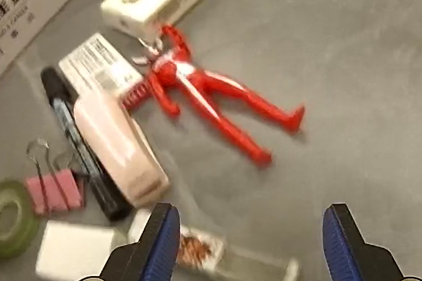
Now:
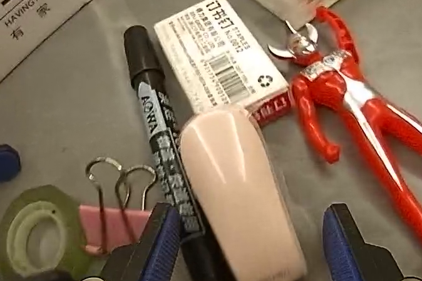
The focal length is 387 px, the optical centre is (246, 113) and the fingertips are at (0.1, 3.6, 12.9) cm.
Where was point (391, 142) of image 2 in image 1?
[213, 95]
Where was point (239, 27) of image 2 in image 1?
[110, 50]
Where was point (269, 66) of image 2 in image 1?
[130, 69]
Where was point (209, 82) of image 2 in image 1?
[96, 89]
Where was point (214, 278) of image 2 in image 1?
[112, 200]
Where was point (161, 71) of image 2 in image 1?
[67, 91]
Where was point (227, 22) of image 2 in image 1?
[103, 49]
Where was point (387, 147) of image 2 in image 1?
[209, 98]
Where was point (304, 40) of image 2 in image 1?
[151, 49]
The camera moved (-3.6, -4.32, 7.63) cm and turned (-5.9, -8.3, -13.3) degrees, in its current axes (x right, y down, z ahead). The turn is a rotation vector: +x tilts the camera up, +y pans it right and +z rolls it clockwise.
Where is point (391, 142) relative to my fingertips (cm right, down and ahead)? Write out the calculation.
Same point in image 1: (213, 95)
Lens distortion: small
With the camera's turn undone = (213, 95) rotated by (5.9, 8.3, 13.3) degrees = (278, 54)
Shift in x = 278 - 391 = -113 px
Pixels from centre = 278 - 246 = 32 px
Depth = (focal length * move right - pixels from centre * move ahead) / shift = (387 * (-3.6) - 32 * 7.63) / (-113) = (-1393.2 - 244.16) / (-113) = -1637.36 / (-113) = 14.5 cm
Right of the camera: about 5.7 cm
Down from the camera: about 1.1 cm
From the fingertips = (right, down, depth) - fingertips = (5.7, 1.1, 14.5) - (0.1, 3.6, 12.9) = (5.6, -2.5, 1.6) cm
Would closing now pinch that exact spot? no
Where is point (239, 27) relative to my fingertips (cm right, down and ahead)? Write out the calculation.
Same point in image 1: (110, 50)
Lens distortion: too large to triangulate
Estimated depth: about 16.8 cm
Right of the camera = (x - centre x) * depth / focal length = (239 - 246) * 16.8 / 387 = -0.3 cm
Down from the camera = (y - centre y) * depth / focal length = (27 - 113) * 16.8 / 387 = -3.7 cm
From the fingertips = (right, down, depth) - fingertips = (-0.3, -3.7, 16.8) - (0.1, 3.6, 12.9) = (-0.4, -7.3, 3.9) cm
Would closing now pinch that exact spot? no
